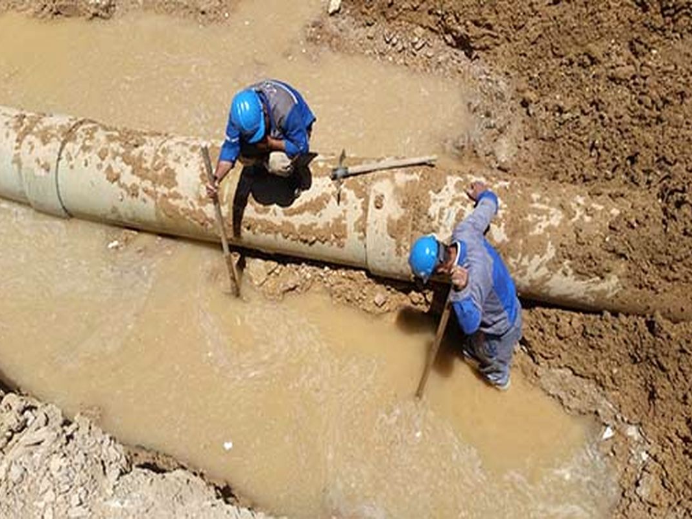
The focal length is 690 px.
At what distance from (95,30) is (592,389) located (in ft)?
22.6

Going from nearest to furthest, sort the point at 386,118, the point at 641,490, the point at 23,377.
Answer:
the point at 641,490 < the point at 23,377 < the point at 386,118

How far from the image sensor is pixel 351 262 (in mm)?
6072

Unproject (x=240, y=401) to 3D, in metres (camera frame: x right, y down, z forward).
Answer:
(-0.91, 1.24, 6.00)

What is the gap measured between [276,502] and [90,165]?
11.2ft

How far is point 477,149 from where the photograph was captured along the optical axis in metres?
7.03

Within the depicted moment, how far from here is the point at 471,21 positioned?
721cm

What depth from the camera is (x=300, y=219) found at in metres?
5.85

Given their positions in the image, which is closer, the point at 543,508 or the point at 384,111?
the point at 543,508

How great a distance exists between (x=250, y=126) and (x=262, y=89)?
37 cm

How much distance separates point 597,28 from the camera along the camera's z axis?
21.1ft

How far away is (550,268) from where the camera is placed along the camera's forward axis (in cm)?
548

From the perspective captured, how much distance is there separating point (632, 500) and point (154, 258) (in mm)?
4700

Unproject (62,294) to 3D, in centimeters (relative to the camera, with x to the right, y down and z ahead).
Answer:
(-274, 34, 665)

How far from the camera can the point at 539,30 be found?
6.79m

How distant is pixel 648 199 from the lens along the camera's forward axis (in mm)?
5374

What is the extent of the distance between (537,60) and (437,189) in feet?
7.45

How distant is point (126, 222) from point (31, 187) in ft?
3.14

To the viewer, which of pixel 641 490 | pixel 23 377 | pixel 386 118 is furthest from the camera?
pixel 386 118

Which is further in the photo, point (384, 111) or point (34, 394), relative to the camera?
point (384, 111)

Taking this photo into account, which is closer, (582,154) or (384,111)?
(582,154)

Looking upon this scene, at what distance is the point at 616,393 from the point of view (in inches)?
221

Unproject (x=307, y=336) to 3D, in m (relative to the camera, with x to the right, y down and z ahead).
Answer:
(-0.35, 0.70, 6.28)
